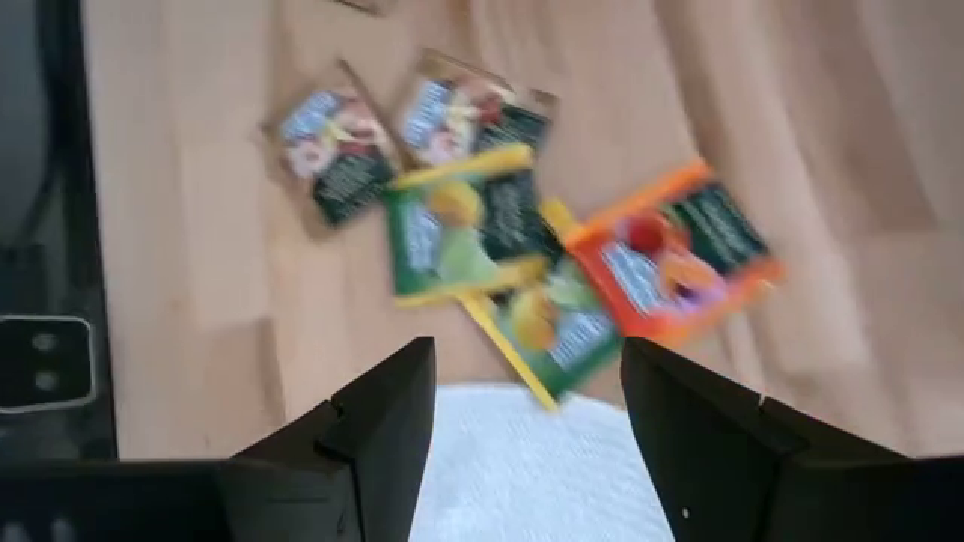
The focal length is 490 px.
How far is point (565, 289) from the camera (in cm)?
22.0
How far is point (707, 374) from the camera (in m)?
0.083
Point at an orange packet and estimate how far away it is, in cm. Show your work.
Position in the image: (671, 250)
Endpoints: (604, 303), (742, 213)
Span in pixels = √((742 - 604)² + (303 - 213)²) = 165 px
Physical span ≈ 7.4 cm
Depth = focal length · physical span / span in pixels = 490 · 7.4 / 165 = 22.0 cm
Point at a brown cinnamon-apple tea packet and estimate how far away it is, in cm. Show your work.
Position in the image: (467, 113)
Endpoints: (402, 98), (538, 148)
Span in pixels = √((538 - 402)² + (148 - 98)²) = 145 px
Physical span ≈ 7.4 cm
Depth = focal length · physical span / span in pixels = 490 · 7.4 / 145 = 25.0 cm
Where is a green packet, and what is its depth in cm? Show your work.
Position in the image: (463, 204)
Endpoints: (389, 237), (536, 211)
Span in pixels = √((536 - 389)² + (237 - 211)²) = 149 px
Physical span ≈ 7.2 cm
Depth = focal length · physical span / span in pixels = 490 · 7.2 / 149 = 23.7 cm
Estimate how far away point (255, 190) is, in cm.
25.7
